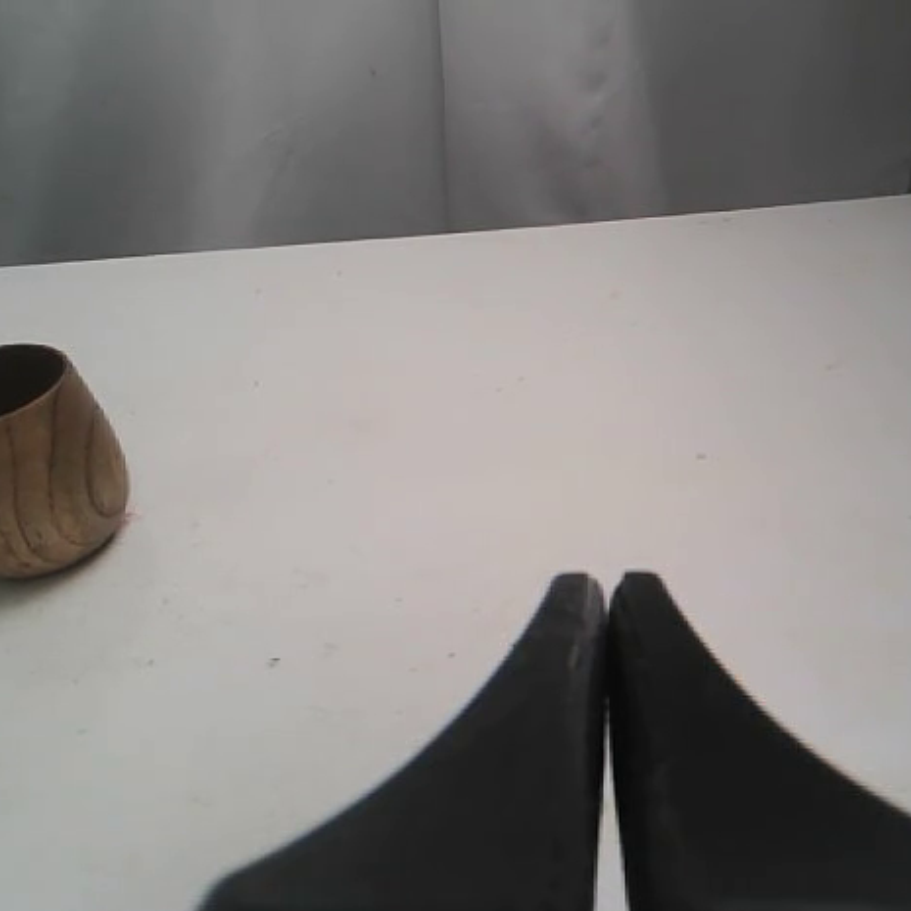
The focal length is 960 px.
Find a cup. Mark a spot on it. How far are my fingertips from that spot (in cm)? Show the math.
Where the fingertips would meet: at (604, 702), depth ≈ 12.0 cm
Cup: at (36, 492), depth ≈ 37.1 cm
Forward = object depth - fingertip depth = 37.1 - 12.0 = 25.1 cm
Right of the fingertips ≈ -21.3 cm
Down from the fingertips ≈ -1.0 cm
Total distance = √(forward² + right² + down²) = √(25.1² + (-21.3)² + (-1.0)²) = 32.9 cm
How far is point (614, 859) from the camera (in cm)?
28.6
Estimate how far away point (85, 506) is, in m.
0.389
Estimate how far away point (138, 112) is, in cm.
82.7
